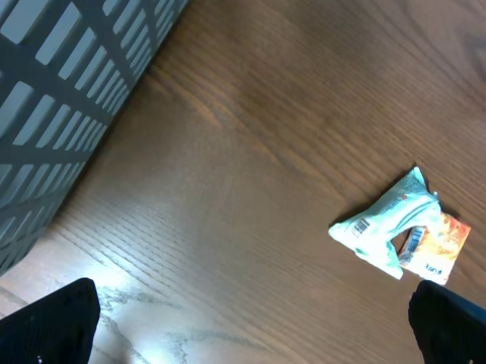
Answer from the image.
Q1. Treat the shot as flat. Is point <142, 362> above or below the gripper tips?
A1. below

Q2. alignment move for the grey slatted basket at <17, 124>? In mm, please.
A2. left by 103 and up by 32

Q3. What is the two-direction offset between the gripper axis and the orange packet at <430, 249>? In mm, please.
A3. right by 195 and down by 150

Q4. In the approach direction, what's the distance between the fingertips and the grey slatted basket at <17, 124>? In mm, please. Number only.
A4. 69

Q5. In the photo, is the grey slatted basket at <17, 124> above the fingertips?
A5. yes

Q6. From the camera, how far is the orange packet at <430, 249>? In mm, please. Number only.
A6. 357

